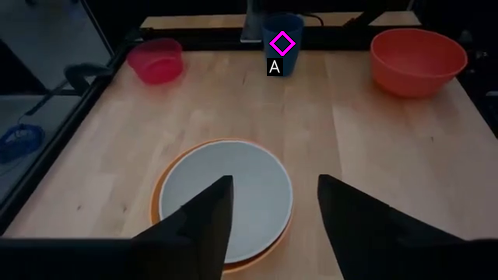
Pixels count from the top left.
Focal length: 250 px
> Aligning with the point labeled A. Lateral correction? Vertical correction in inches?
right: 1.8, then up: 2.7
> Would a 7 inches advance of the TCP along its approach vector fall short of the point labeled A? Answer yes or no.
yes
